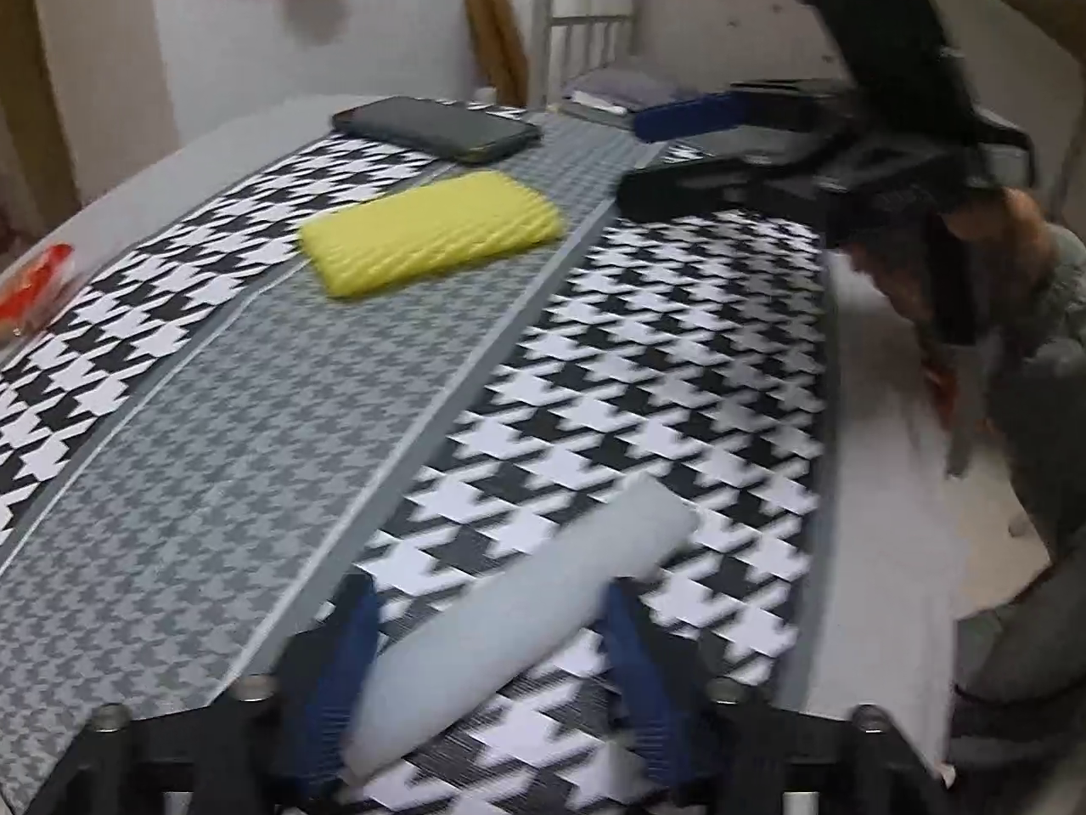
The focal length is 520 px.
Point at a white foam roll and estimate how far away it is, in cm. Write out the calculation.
Pixel: (520, 614)
Endpoints: (482, 583), (537, 663)
Apparent span = √((537 - 482)² + (663 - 583)²) = 97 px
Real span ≈ 2.3 cm
Depth = focal length × real span / apparent span = 520 × 2.3 / 97 = 12.3 cm
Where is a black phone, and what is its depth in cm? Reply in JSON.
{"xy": [436, 127], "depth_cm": 31.3}
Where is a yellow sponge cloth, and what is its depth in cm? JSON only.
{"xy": [478, 216], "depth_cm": 22.4}
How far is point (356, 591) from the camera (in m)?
0.110
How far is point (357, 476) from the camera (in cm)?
15.1
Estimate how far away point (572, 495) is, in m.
0.148
